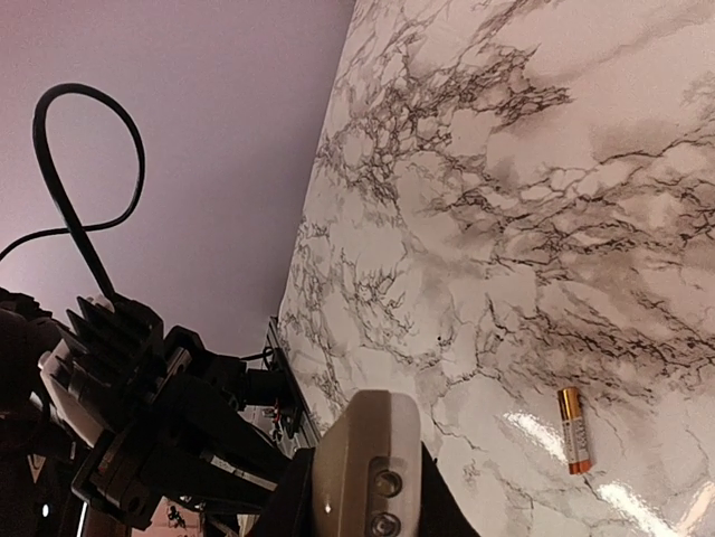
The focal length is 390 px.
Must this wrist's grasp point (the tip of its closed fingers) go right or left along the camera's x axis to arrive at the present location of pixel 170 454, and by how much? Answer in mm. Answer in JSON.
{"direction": "left", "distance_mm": 77}

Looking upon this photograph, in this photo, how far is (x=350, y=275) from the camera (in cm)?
45.1

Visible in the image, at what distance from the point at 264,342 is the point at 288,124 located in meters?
0.461

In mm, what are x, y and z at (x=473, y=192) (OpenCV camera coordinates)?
(89, -52, 264)

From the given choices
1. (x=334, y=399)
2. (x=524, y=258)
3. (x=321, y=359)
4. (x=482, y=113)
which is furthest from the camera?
(x=321, y=359)

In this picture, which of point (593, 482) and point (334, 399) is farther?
point (334, 399)

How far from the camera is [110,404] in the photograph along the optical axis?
9.0cm

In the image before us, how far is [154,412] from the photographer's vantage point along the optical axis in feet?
0.474

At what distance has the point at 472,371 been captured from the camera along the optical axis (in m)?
0.235

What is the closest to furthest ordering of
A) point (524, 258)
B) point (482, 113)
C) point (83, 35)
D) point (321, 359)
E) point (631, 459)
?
point (631, 459) < point (524, 258) < point (482, 113) < point (321, 359) < point (83, 35)

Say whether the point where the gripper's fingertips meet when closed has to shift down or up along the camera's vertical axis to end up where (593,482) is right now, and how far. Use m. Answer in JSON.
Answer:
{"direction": "down", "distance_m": 0.051}

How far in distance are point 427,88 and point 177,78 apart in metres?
0.525

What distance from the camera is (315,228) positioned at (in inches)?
24.04

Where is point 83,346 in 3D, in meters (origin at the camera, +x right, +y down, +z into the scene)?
(-0.069, 0.021, 0.082)

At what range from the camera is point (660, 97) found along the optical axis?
130 millimetres

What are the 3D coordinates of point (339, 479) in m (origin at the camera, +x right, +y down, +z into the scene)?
(-0.002, 0.039, 0.063)

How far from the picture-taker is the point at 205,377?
18.6 centimetres

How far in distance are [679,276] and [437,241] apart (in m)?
0.191

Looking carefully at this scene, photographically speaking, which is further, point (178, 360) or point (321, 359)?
point (321, 359)

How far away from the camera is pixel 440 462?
24.4 cm

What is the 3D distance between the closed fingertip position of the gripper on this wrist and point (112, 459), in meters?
0.112

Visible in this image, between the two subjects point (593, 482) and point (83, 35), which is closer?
point (593, 482)

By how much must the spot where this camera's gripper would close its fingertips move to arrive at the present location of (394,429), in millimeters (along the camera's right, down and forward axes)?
(7, -20, -25)

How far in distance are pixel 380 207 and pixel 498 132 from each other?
176mm

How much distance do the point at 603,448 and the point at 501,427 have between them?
0.071m

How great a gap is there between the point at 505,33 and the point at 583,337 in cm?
22.7

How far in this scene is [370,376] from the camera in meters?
0.364
